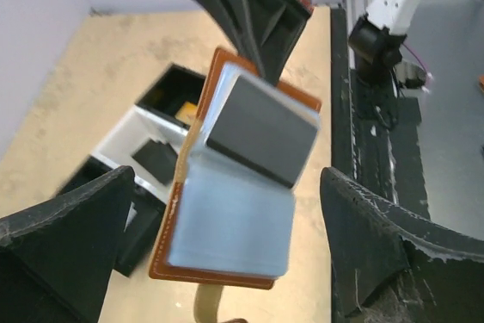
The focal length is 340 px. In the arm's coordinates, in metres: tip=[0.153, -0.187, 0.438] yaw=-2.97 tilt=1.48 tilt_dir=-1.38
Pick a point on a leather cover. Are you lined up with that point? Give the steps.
Leather cover: at (160, 270)
Spot straight below the gripper: (261, 244)
Gap right in the picture ≈ -0.055 m
Gap up in the picture ≈ -0.022 m
Picture right, in the arm's axes = (cos(yaw), sin(yaw)) = (cos(-2.97), sin(-2.97)) = (-0.985, -0.171)
Picture up, in the arm's axes = (-sin(yaw), cos(yaw)) = (0.171, -0.985)
Move = gap right × picture right + gap up × picture up = -0.055 × (-0.985, -0.171) + (-0.022) × (0.171, -0.985) = (0.050, 0.031) m
Goal = tip + move = (0.153, -0.187) + (0.050, 0.031) = (0.203, -0.156) m
Distance to move = √(0.050² + 0.031²) = 0.059 m
Lined up (within 0.02 m)? 0.059 ≥ 0.02, so no
